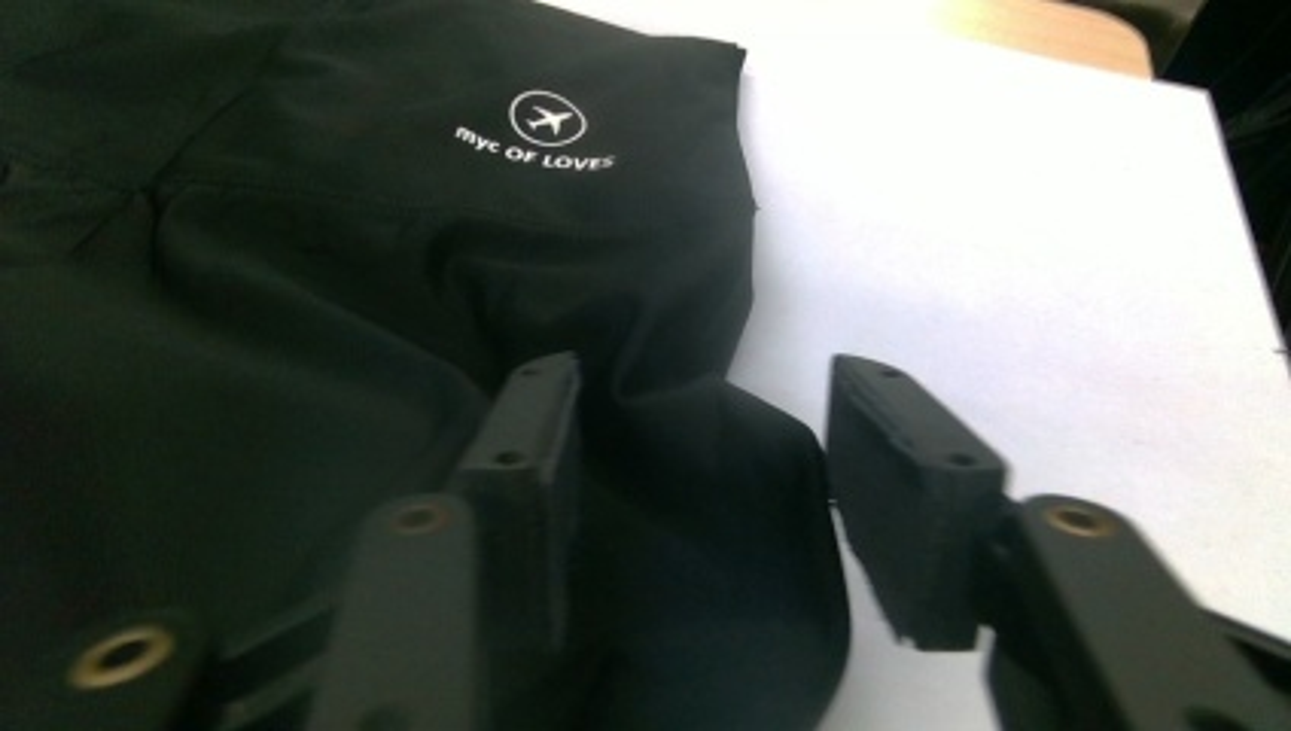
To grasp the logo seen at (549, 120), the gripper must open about 21 mm.
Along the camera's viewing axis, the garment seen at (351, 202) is 171 mm out.
